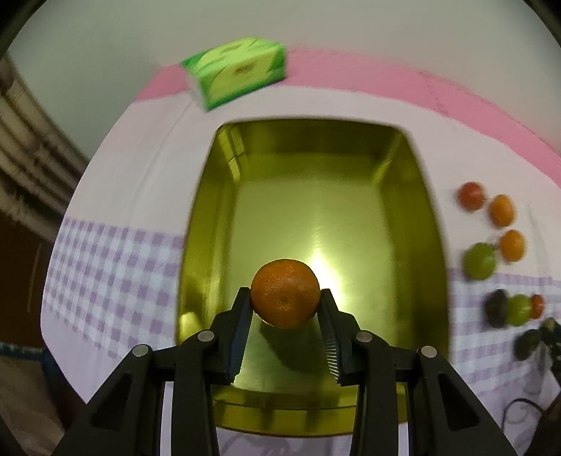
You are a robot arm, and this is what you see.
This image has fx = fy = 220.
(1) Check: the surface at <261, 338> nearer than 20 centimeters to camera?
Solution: yes
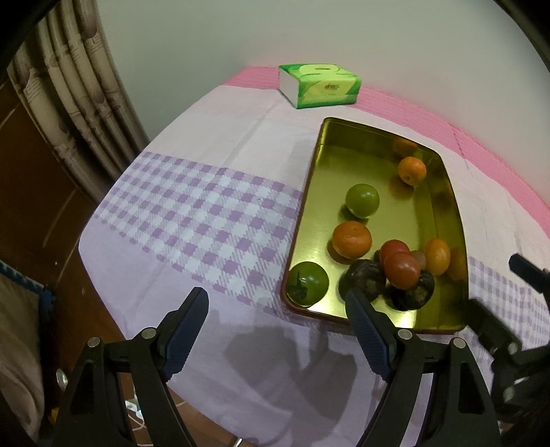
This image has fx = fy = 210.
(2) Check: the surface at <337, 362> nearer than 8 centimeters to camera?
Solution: no
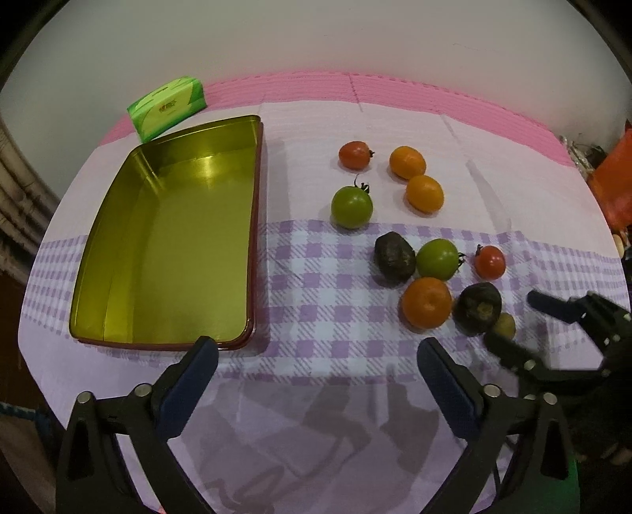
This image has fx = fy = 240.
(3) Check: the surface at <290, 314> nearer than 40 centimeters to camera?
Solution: yes
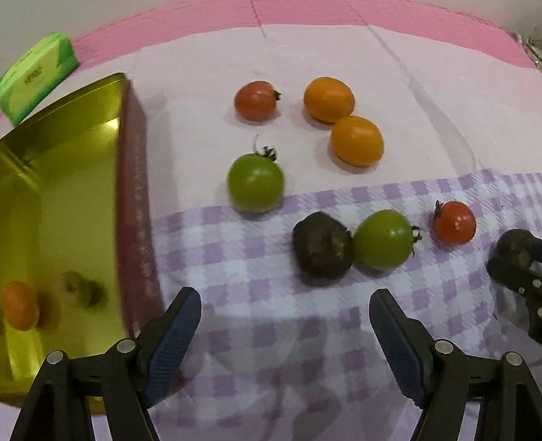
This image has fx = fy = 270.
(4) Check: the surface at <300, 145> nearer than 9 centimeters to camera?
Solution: no
